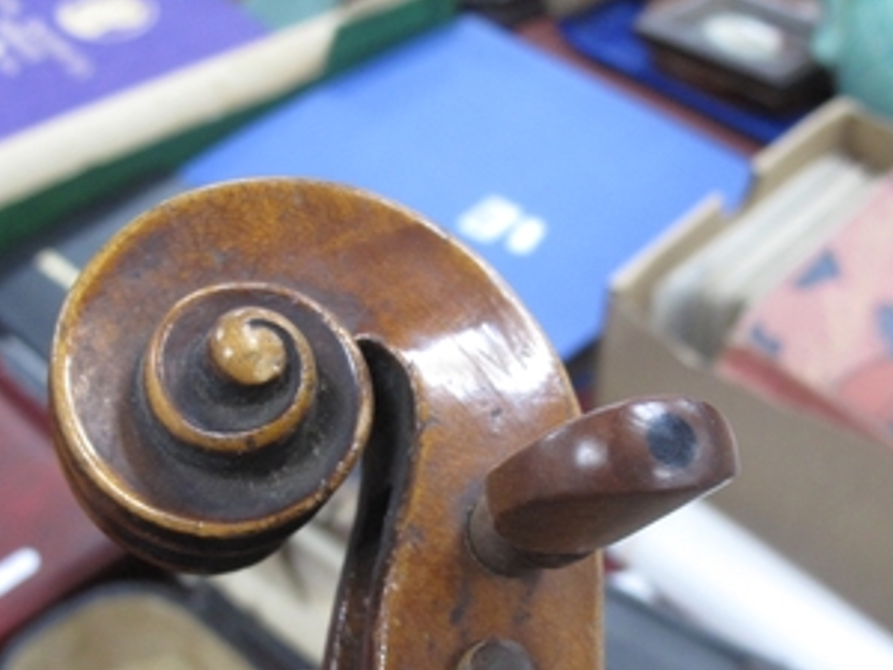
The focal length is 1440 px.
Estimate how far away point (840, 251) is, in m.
0.477
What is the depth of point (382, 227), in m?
0.301
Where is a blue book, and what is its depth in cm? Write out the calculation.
Position in the image: (498, 162)
Opposite edges: (236, 132), (736, 203)
Span in the image = √((736 - 236)² + (203 - 132)²) = 505 px
True span ≈ 21.4 cm
Distance = focal length × true span / span in the image = 1440 × 21.4 / 505 = 61.0 cm
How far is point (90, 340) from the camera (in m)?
0.273
